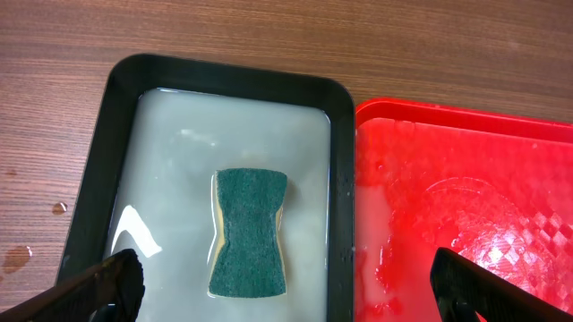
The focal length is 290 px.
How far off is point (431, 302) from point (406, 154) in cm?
12.9

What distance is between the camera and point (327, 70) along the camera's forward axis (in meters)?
0.287

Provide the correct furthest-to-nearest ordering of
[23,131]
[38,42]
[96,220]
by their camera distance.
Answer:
[38,42], [23,131], [96,220]

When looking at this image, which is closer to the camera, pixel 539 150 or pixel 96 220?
pixel 96 220

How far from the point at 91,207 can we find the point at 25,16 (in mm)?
199

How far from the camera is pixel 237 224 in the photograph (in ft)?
0.672

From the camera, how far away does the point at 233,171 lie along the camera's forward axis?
21.3 centimetres

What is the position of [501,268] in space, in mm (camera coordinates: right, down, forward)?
(191, 95, 256)

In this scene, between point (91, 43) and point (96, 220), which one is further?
point (91, 43)

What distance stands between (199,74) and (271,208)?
12.5cm

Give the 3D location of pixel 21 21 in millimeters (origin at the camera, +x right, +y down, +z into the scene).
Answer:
(-236, -125, 257)

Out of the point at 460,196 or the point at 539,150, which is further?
the point at 539,150

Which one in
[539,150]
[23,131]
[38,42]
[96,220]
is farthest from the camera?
[539,150]

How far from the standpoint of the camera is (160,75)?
9.45 inches

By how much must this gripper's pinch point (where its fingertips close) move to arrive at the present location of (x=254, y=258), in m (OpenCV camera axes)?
(-0.021, 0.033, 0.105)

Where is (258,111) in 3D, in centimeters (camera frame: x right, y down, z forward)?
(-2.6, -4.5, 26.1)

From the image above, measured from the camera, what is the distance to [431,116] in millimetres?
278

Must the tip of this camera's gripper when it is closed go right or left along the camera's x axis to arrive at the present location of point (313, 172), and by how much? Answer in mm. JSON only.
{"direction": "right", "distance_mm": 24}

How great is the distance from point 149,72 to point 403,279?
0.269 meters

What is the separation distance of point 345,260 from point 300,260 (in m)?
0.039

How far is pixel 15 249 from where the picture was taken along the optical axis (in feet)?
0.686

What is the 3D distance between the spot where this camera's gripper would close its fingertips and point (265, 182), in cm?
12.2

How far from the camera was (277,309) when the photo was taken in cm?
22.2

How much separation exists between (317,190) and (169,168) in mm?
124

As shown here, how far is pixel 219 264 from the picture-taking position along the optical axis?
7.78 inches

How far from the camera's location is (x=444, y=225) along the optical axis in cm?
25.9

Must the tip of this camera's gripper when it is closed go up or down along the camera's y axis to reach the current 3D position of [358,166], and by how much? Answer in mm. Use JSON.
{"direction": "up", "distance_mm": 29}
